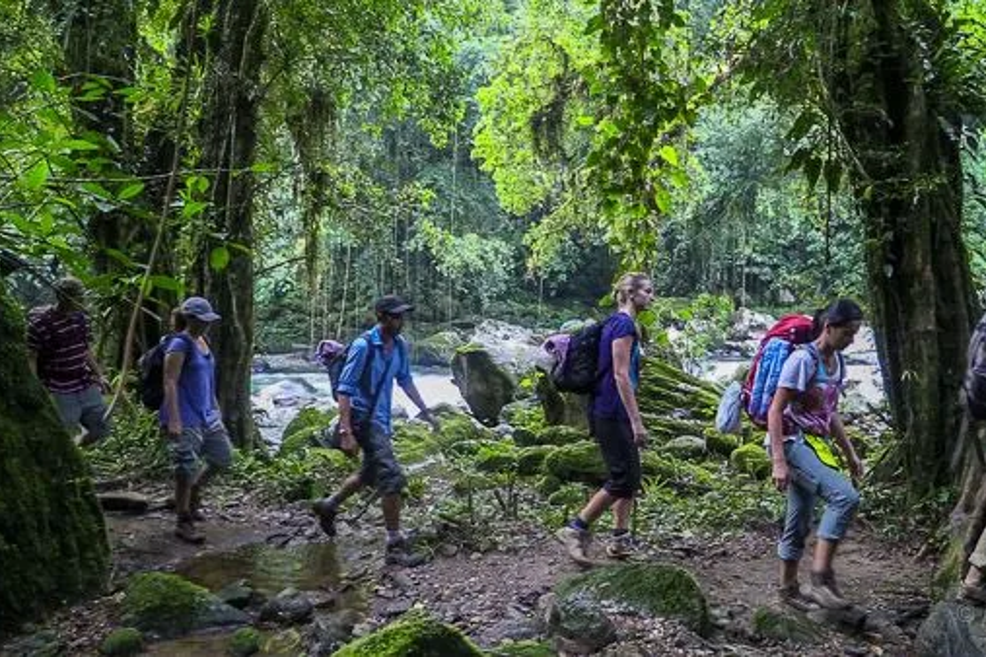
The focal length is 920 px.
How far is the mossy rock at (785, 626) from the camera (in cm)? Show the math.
Edges: (751, 625), (820, 634)
Actual size ≈ 35.2 cm
Size in pixels = √((820 - 751)² + (634 - 625)²) = 70 px
Distance from the camera = focal length · actual size / size in pixels = 920 · 35.2 / 70 = 462.6 cm
